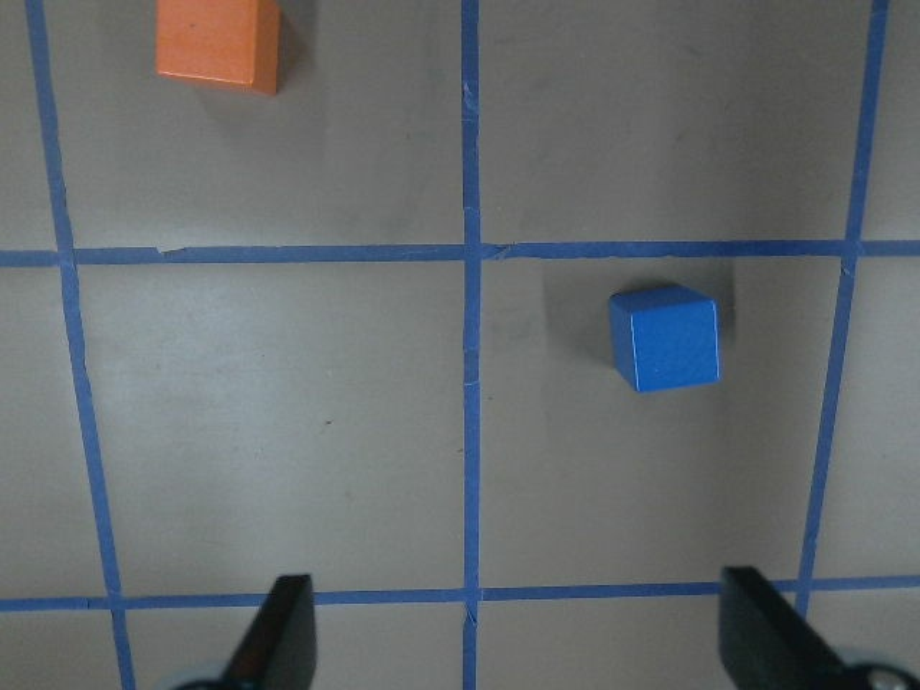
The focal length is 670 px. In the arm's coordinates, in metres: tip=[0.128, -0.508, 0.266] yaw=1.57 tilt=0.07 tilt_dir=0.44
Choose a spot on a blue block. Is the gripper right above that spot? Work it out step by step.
Blue block: at (666, 327)
Where the gripper would land: (468, 360)
Offset right in the picture ≈ 0.109 m
Offset up in the picture ≈ 0.026 m
Picture right, in the arm's axes = (cos(yaw), sin(yaw)) = (cos(1.57), sin(1.57)) = (0.001, 1.000)
Picture up, in the arm's axes = (-sin(yaw), cos(yaw)) = (-1.000, 0.001)
Move = offset right × picture right + offset up × picture up = 0.109 × (0.001, 1.000) + 0.026 × (-1.000, 0.001) = (-0.026, 0.109) m
Target = tip + move = (0.128, -0.508) + (-0.026, 0.109) = (0.102, -0.399) m
Distance to move = √((-0.026)² + 0.109²) = 0.112 m
Lined up (within 0.02 m)? 0.112 ≥ 0.02, so no
